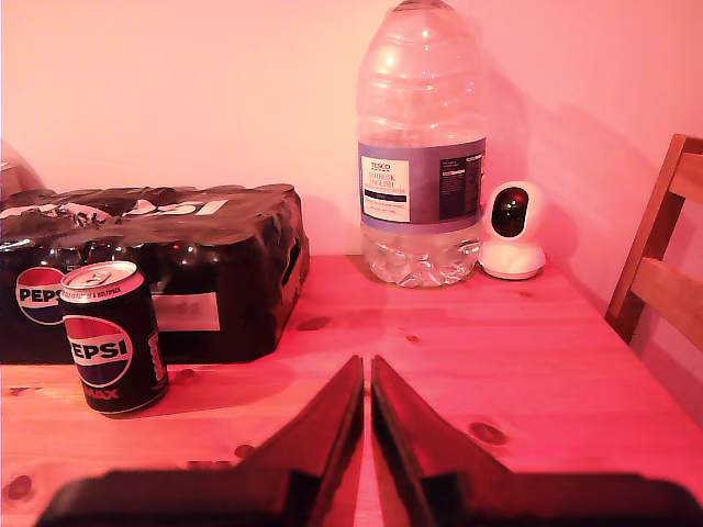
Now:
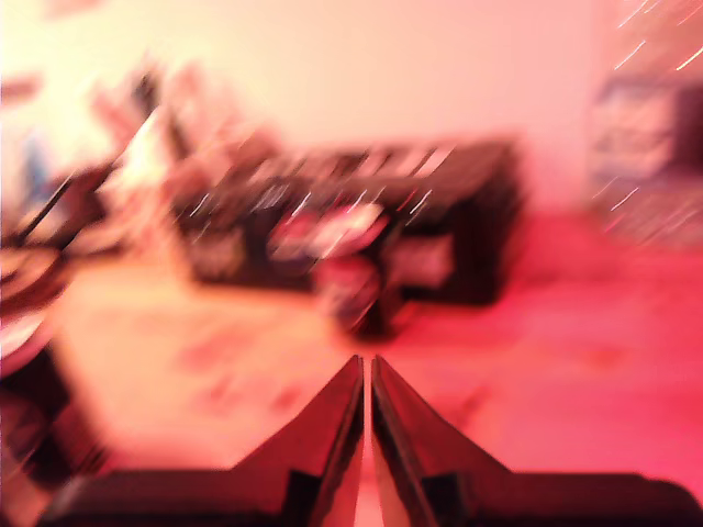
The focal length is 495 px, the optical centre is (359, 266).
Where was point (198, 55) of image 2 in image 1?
out of view
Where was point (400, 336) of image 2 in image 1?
[163, 399]
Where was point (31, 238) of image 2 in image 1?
out of view
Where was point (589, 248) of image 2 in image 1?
[354, 295]
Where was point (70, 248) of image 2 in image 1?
out of view
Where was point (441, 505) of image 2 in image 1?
on the gripper
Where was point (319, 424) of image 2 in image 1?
on the gripper
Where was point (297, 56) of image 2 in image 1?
[53, 89]
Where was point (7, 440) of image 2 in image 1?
out of view
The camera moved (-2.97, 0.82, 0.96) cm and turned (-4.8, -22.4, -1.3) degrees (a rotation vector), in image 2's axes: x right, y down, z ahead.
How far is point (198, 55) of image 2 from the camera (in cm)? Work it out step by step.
Match in image 1: out of view, so can't triangulate
Depth ≈ 80.6 cm
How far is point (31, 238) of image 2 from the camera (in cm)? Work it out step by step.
Match in image 1: out of view, so can't triangulate
Depth ≈ 82.9 cm
